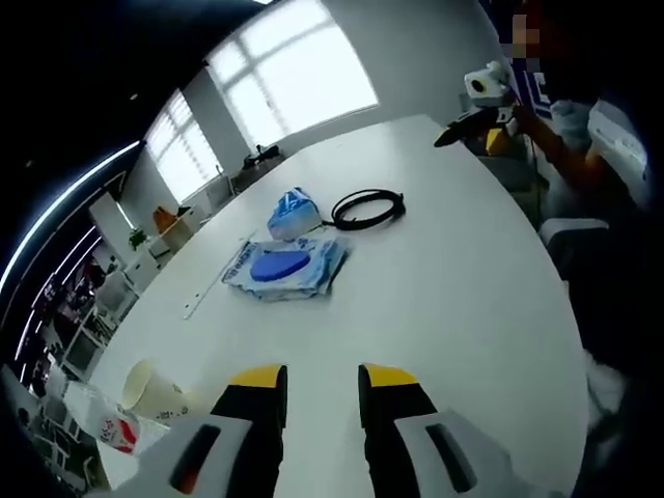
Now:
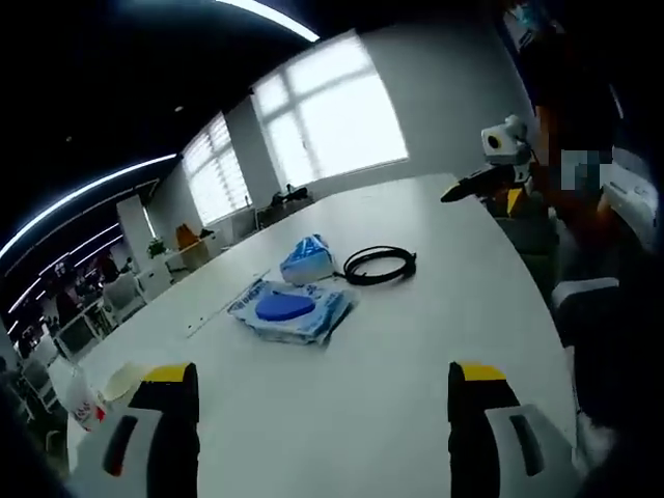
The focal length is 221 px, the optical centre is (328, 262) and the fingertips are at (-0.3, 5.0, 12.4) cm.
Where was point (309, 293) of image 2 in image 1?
[301, 246]
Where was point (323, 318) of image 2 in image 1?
[321, 268]
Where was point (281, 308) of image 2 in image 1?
[276, 266]
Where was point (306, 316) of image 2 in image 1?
[304, 270]
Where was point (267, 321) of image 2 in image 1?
[264, 282]
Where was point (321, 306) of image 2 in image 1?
[316, 257]
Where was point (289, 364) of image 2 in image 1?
[297, 321]
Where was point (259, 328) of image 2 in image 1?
[258, 290]
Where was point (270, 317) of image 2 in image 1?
[266, 278]
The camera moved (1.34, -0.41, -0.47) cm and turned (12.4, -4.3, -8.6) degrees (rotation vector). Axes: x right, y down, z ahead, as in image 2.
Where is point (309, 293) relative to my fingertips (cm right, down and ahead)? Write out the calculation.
Same point in image 1: (301, 246)
Lens distortion: small
With the camera's turn undone = (301, 246) rotated by (-12.4, 4.3, 8.6) degrees = (317, 291)
Disparity in x = 317 - 309 = 8 px, too small to triangulate
Estimated depth ≈ 38.0 cm
Right of the camera = (x - centre x) × depth / focal length = (309 - 328) × 38.0 / 221 = -3.3 cm
Down from the camera = (y - centre y) × depth / focal length = (293 - 262) × 38.0 / 221 = 5.3 cm
Offset = (right, down, depth) - fingertips = (-3.3, 5.3, 38.0) - (-0.3, 5.0, 12.4) = (-3.0, 0.3, 25.6) cm
Between the fingers? no
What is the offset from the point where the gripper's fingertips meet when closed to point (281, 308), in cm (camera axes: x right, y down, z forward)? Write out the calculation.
Same point in image 1: (276, 266)
Lens distortion: small
With the camera's turn undone = (276, 266) rotated by (-12.4, 4.3, 8.6) degrees = (289, 307)
Disparity in x = 289 - 281 = 8 px, too small to triangulate
Estimated depth ≈ 33.2 cm
Right of the camera ≈ -7.3 cm
Down from the camera ≈ 7.1 cm
Offset = (right, down, depth) - fingertips = (-7.3, 7.1, 33.2) - (-0.3, 5.0, 12.4) = (-7.0, 2.1, 20.8) cm
Between the fingers? no
